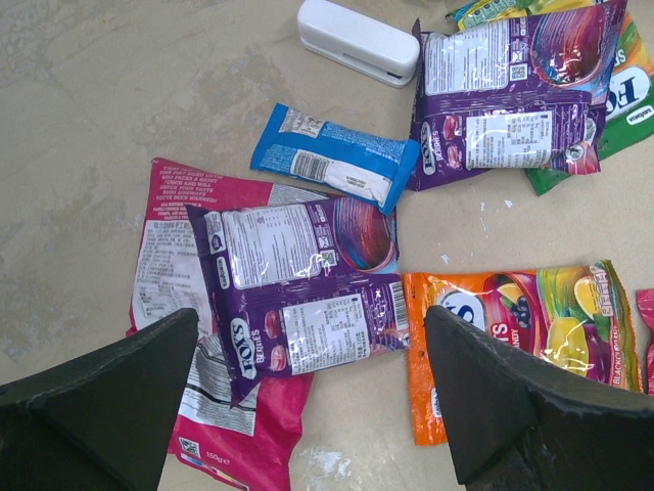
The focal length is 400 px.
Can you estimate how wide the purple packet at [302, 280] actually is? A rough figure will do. approx. 141mm
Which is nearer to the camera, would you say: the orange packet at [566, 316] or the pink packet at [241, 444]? the pink packet
